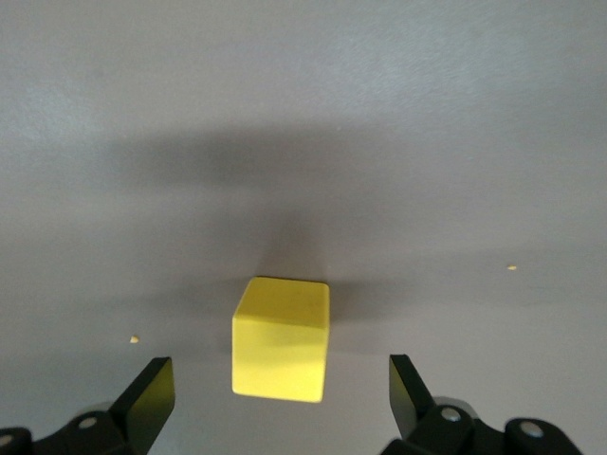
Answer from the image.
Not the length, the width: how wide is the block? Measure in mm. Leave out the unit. 52
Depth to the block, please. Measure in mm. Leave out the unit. 191
